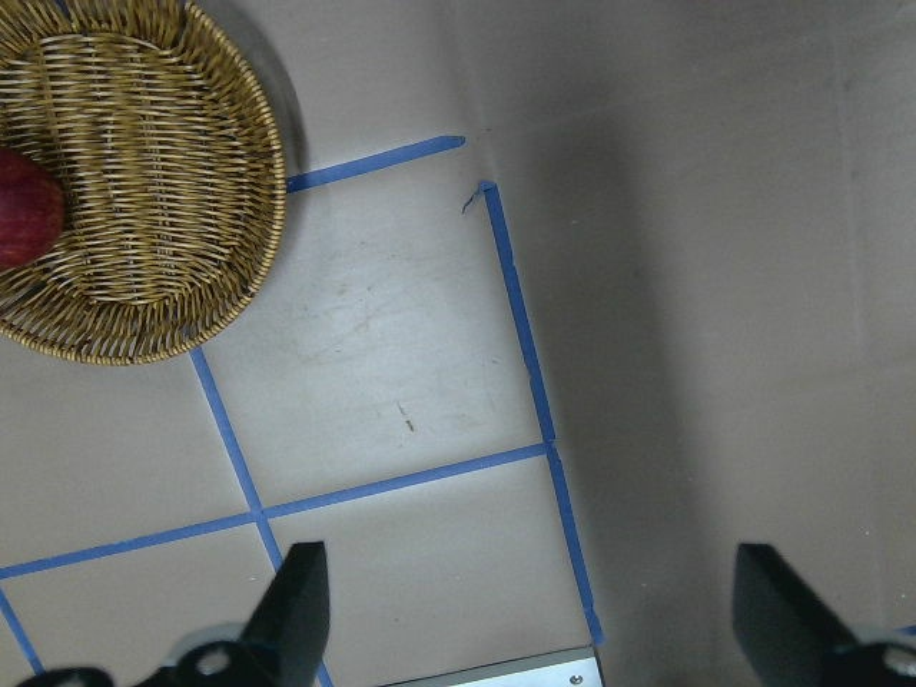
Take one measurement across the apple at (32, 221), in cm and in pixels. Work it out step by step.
True span ≈ 6.2 cm
Edges: (32, 161), (32, 261)
Span in pixels = 261 - 161 = 100 px
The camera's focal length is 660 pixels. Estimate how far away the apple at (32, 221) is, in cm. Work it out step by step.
Distance from the camera = focal length · true span / span in pixels = 660 · 6.2 / 100 = 40.9 cm
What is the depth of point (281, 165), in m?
0.412
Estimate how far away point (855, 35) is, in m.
0.428
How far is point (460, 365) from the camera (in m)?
0.488
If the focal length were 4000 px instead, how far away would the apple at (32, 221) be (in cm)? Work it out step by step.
Distance from the camera = focal length · true span / span in pixels = 4000 · 6.2 / 100 = 248.0 cm
